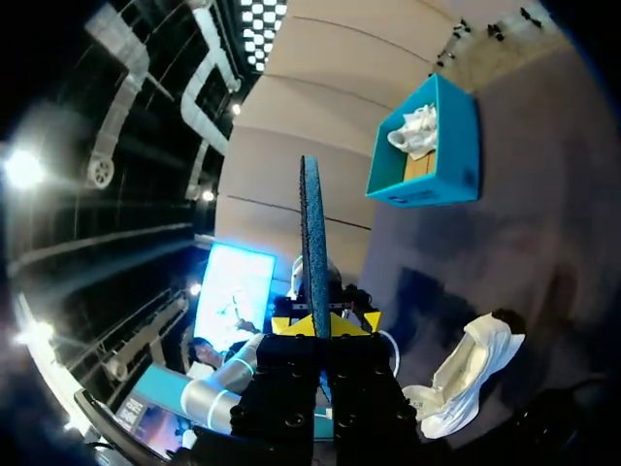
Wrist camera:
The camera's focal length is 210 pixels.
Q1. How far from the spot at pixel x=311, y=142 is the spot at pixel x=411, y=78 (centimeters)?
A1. Somewhere around 135.5 centimeters.

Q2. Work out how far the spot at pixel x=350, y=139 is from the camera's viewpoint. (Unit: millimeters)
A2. That's 1697 millimeters.

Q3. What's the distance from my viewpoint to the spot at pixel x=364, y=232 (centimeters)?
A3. 200.2 centimeters.

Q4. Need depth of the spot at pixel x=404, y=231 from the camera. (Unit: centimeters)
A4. It's 65.2 centimeters away.

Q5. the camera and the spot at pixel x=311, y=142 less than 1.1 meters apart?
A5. No

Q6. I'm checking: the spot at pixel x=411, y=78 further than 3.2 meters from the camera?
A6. No

